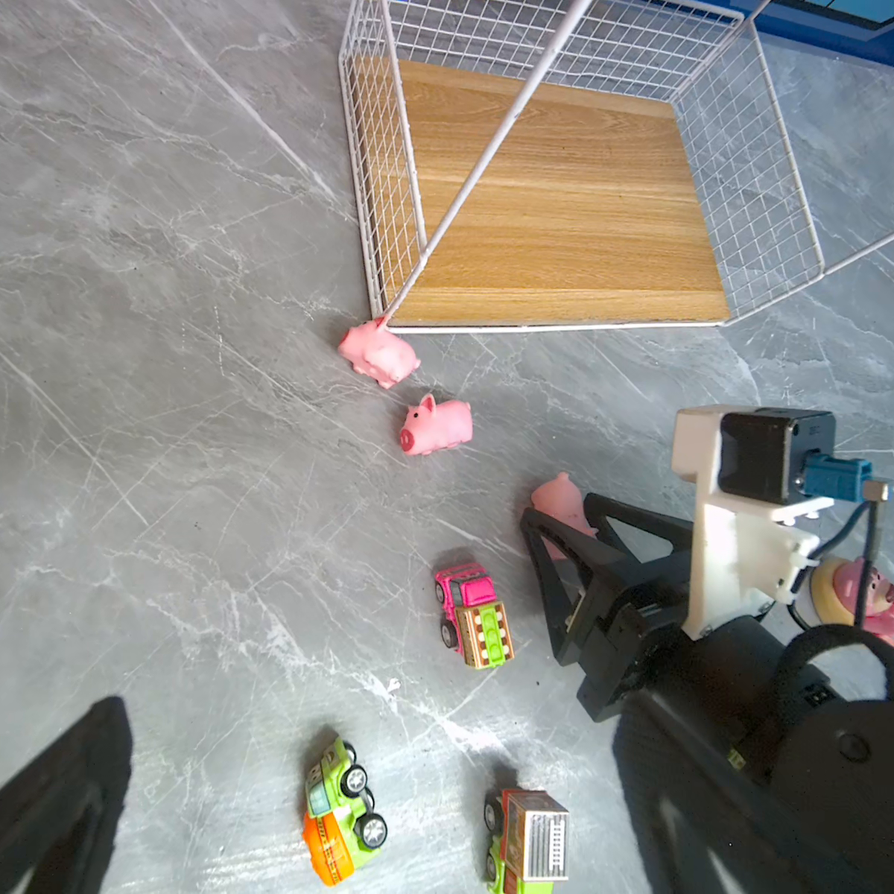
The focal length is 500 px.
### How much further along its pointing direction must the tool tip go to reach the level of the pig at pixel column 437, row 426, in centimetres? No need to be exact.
Something like 20 centimetres.

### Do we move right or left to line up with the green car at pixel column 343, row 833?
Looks like left.

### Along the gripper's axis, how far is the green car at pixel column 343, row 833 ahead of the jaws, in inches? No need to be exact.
Roughly 3 inches ahead of the tips.

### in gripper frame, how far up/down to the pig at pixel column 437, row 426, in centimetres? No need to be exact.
It's 4 centimetres down.

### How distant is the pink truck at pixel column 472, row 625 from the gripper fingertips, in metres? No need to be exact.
The gap is 0.19 metres.

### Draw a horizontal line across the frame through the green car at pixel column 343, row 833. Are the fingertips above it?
Yes.

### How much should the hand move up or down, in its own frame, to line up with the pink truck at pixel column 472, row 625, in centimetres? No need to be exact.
Go 12 centimetres down.

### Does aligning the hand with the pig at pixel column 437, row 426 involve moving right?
yes

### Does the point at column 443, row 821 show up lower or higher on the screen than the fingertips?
The point at column 443, row 821 is lower in the frame.

